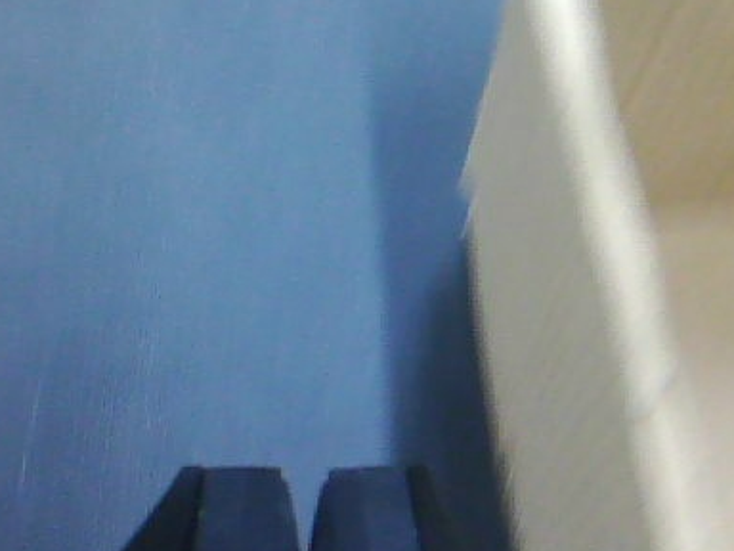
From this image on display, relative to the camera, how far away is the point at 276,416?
0.402 m

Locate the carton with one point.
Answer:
(696, 318)

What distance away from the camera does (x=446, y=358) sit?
426 millimetres

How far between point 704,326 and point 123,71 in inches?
12.12

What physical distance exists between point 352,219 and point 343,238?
1.3 centimetres

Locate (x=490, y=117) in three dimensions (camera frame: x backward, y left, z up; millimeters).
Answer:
(-393, -51, 65)

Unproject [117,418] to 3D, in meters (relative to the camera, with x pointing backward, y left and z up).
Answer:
(-0.394, 0.106, -0.061)

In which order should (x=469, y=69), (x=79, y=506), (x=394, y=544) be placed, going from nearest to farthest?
(x=394, y=544) < (x=79, y=506) < (x=469, y=69)

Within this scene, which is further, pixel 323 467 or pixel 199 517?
pixel 323 467

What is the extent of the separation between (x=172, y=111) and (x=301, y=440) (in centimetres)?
18.6

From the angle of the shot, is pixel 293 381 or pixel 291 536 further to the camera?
pixel 293 381

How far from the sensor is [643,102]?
385 millimetres

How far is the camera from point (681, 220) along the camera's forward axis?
1.472 ft

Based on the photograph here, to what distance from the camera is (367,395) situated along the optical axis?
0.412 meters

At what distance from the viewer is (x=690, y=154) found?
0.415 metres

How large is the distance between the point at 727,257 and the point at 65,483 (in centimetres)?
30.7

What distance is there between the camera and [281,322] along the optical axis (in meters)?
0.425

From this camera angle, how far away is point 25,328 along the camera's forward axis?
1.342ft
